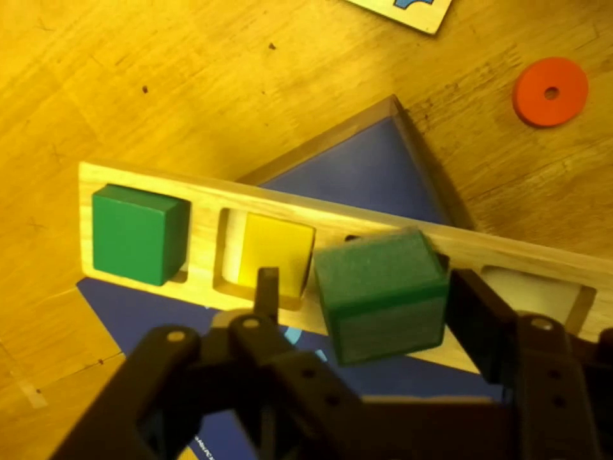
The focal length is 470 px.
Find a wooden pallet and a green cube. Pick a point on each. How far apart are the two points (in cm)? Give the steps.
Wooden pallet: pixel (547, 252), depth ≈ 16.9 cm
Green cube: pixel (381, 296), depth ≈ 15.0 cm
Offset in the image plane ≈ 6.5 cm
Depth offset = 16.9 − 15.0 = 1.9 cm
Straight-line distance = √(offset in the image plane² + depth offset²) = √(6.5² + 1.9²) = 6.8 cm
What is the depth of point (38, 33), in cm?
31.9
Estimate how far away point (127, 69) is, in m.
0.314
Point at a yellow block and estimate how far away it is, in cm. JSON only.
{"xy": [278, 252], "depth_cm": 18.8}
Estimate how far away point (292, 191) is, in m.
0.190
